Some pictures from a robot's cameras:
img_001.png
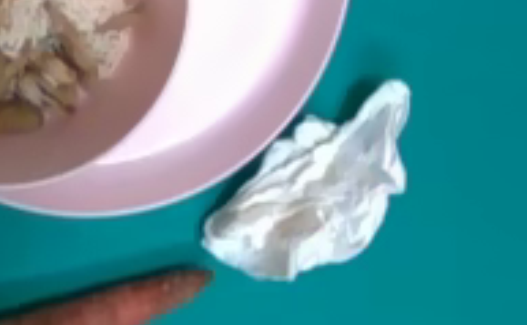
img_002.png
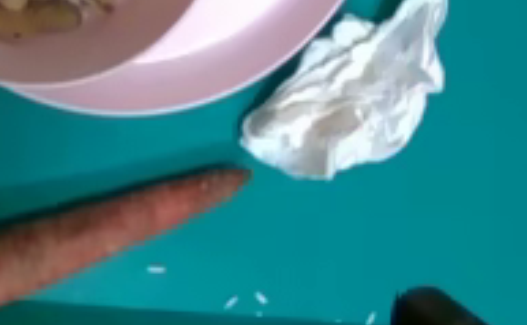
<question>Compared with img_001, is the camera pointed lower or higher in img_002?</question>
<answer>lower</answer>
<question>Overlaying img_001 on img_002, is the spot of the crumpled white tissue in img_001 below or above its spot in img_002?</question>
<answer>below</answer>
